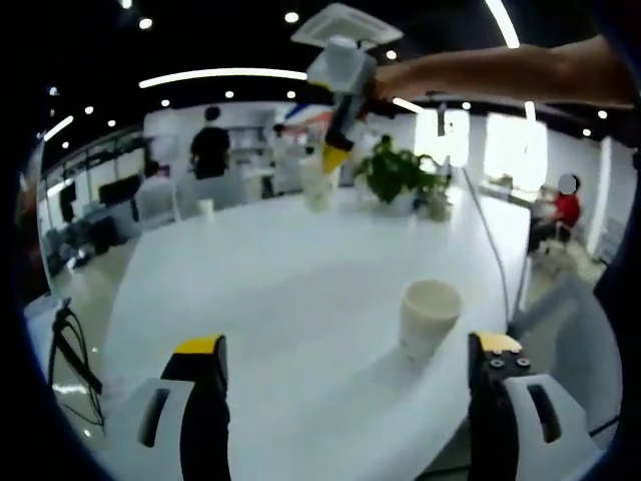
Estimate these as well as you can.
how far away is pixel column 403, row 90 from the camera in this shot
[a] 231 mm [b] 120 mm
a
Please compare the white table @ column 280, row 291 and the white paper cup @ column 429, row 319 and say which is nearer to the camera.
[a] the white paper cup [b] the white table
a
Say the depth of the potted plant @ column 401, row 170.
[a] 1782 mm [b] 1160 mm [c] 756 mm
c
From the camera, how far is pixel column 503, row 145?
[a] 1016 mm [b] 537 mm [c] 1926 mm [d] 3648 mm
d
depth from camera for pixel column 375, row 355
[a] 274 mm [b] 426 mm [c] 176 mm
a
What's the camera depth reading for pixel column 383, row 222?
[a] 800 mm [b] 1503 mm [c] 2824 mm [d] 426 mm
a
